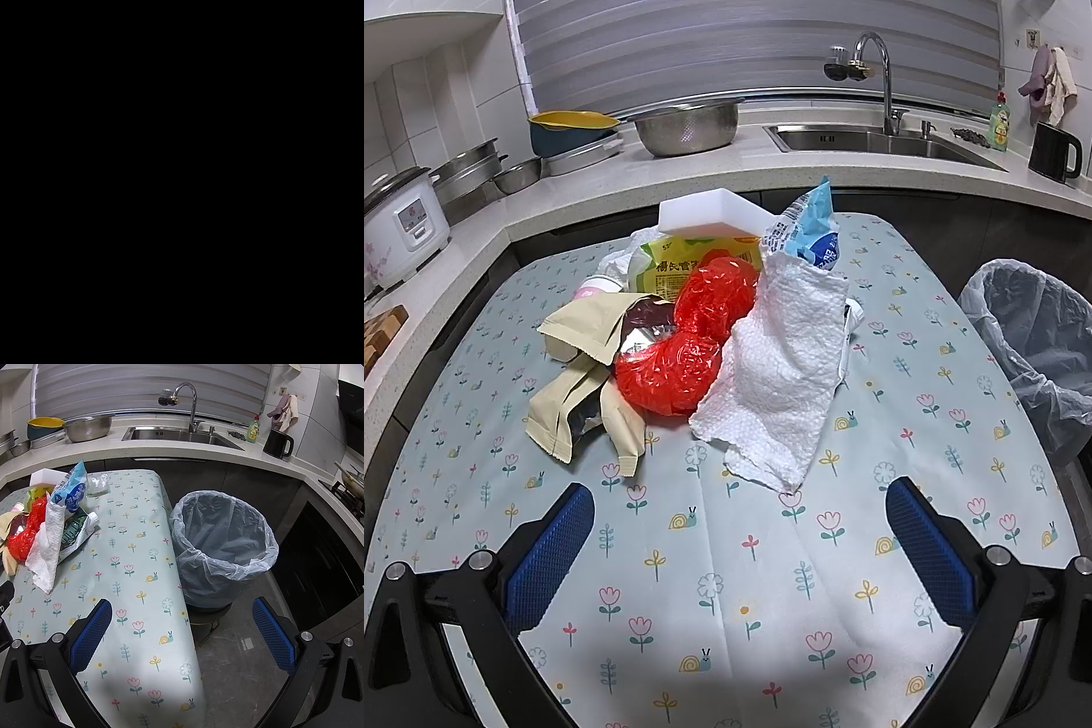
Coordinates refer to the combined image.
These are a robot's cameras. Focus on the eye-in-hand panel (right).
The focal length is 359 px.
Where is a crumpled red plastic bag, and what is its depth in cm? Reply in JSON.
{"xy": [690, 338], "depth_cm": 26.7}
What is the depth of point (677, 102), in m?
0.880
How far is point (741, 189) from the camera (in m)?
0.560
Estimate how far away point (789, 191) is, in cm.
57.2
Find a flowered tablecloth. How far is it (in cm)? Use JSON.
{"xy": [736, 581], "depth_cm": 19.6}
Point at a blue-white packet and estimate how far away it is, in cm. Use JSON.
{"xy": [814, 230], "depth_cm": 26.6}
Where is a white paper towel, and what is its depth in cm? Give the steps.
Position in the image: (783, 372)
Edges: (736, 475), (823, 269)
Span in the image = sqrt((823 - 736)^2 + (475 - 269)^2) = 224 px
Actual span: about 15.1 cm
Depth = focal length * actual span / span in the image = 359 * 15.1 / 224 = 24.2 cm
